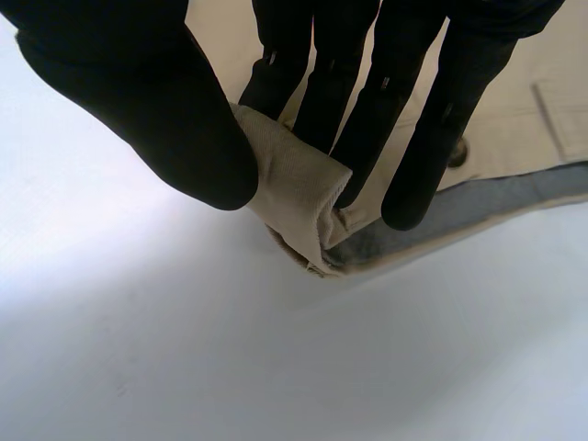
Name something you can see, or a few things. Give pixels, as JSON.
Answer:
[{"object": "tan cloth", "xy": [294, 197]}]

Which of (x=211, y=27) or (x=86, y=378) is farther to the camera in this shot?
(x=211, y=27)

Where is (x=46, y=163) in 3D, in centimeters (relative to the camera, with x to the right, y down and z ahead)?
(-11.3, -2.5, 16.6)

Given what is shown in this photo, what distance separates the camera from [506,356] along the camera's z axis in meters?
0.172

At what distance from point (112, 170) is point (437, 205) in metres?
0.165

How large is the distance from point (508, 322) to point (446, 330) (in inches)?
1.33

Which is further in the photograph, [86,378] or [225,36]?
[225,36]

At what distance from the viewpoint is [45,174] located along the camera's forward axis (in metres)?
0.165

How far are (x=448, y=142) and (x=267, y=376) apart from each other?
116 mm

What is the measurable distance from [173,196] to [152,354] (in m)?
0.070

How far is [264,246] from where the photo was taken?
0.169m

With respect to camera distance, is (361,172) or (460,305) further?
(460,305)

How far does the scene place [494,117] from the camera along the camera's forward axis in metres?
0.214

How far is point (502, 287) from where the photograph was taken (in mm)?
182

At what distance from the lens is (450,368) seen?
0.546 ft

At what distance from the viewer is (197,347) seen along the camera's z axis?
0.503 feet

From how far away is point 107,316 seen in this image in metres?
0.152

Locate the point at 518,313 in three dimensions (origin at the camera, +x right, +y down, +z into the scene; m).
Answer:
(0.114, 0.048, 0.180)
